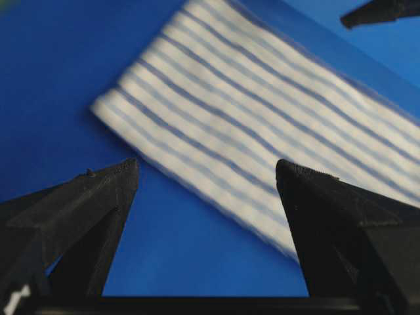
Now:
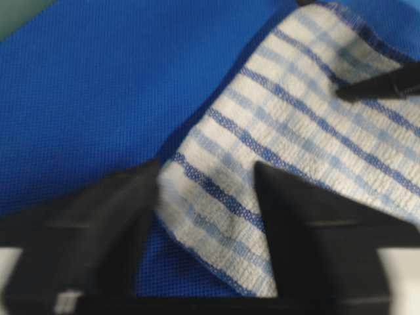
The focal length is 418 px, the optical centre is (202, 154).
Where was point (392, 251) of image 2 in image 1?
moved
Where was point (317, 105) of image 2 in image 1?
[216, 63]
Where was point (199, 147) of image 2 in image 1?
[140, 89]
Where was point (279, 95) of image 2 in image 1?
[192, 57]
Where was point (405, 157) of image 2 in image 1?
[270, 93]
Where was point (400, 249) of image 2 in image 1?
moved
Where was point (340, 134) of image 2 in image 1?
[231, 80]
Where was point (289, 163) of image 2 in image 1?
[198, 98]
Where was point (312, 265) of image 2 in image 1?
on the gripper
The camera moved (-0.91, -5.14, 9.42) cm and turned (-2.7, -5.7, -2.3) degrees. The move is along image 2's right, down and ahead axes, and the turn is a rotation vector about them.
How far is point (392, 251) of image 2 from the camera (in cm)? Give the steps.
Same point in image 1: it moved, so can't triangulate
Depth ≈ 8.8 cm
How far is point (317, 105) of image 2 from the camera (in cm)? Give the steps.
Same point in image 1: (216, 63)
Lens distortion: small
Without the rotation = (216, 63) rotated by (2.7, 5.7, 2.3) degrees = (262, 43)
Disparity in y = 43 − 105 = -62 px
Pixels from centre = 43 − 154 = -111 px
Depth = (focal length × move down − pixels from centre × move ahead) ÷ disparity = (418 × (-5.14) − (-111) × 9.42) ÷ (-62) = (-2148.52 − (-1045.62)) ÷ (-62) = -1102.9 ÷ (-62) = 17.8 cm
